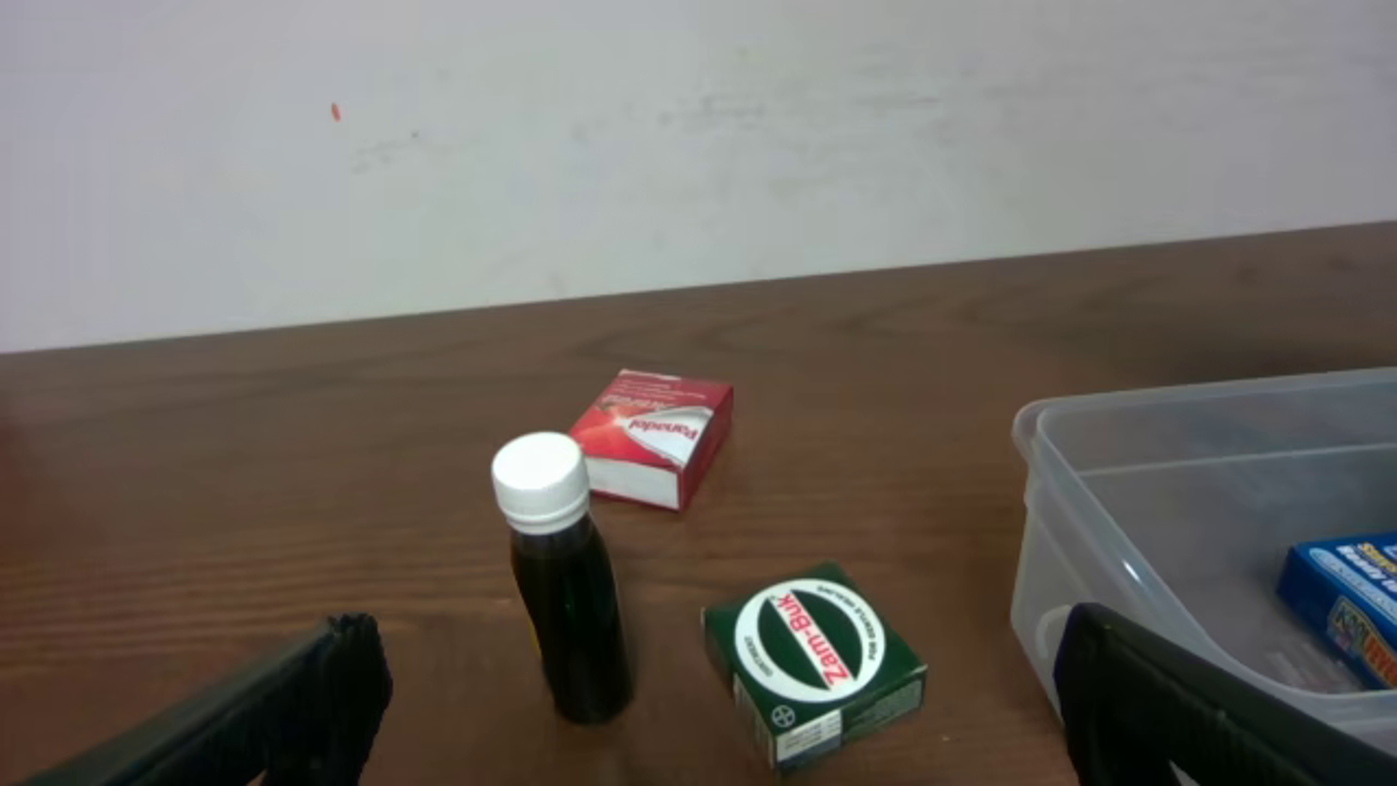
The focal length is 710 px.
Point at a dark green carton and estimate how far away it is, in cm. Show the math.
Pixel: (821, 673)
Opposite edges: (779, 581), (854, 739)
Size in the image = √((854 − 779)² + (739 − 581)²) = 175 px
Actual size ≈ 6.3 cm
Distance from the camera = focal length × actual size ÷ size in the image = 710 × 6.3 ÷ 175 = 25.6 cm
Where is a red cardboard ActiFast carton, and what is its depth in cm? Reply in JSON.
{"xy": [651, 426], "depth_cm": 37.7}
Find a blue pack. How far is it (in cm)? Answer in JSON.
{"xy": [1336, 590], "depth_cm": 26.1}
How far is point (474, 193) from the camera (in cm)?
55.9
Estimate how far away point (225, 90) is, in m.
0.508
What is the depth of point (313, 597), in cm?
33.4
